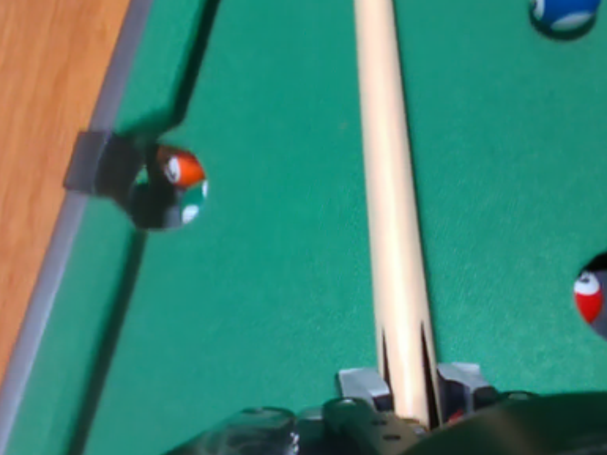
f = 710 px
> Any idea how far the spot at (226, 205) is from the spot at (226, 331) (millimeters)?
around 48 mm
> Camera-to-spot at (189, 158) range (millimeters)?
around 292 mm
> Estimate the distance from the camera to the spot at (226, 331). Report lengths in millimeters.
around 257 mm
